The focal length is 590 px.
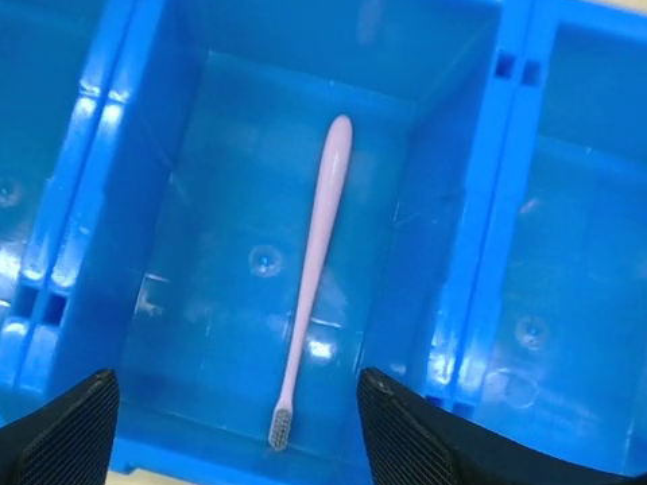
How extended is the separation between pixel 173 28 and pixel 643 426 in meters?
0.31

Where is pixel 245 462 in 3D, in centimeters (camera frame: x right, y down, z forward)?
(-3.7, 10.4, 27.4)

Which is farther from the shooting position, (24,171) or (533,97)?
(24,171)

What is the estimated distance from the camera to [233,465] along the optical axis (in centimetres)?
26.7

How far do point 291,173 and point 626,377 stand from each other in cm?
21.5

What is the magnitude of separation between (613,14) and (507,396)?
7.73 inches

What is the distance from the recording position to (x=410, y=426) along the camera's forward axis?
10.4cm

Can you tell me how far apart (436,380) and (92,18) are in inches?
10.58

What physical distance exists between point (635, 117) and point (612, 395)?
149mm

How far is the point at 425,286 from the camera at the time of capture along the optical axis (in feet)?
0.81

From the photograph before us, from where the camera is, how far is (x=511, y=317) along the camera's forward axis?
33.9 cm

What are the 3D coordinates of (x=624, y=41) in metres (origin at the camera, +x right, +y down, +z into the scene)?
(0.119, -0.081, 0.248)

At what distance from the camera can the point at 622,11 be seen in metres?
0.24

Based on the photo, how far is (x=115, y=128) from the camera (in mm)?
214

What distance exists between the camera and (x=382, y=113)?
1.122 feet

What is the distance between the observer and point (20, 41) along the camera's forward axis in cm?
31.9

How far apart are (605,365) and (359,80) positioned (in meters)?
0.21

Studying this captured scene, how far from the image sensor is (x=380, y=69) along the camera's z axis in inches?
12.32

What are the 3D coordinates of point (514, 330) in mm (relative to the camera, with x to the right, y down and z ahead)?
(103, 49, 339)

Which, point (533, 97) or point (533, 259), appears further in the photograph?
point (533, 259)

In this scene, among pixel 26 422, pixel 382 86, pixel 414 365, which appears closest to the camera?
pixel 26 422

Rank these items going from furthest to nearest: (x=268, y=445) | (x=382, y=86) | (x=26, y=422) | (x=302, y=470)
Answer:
(x=382, y=86)
(x=268, y=445)
(x=302, y=470)
(x=26, y=422)

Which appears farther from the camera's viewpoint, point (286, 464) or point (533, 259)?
point (533, 259)
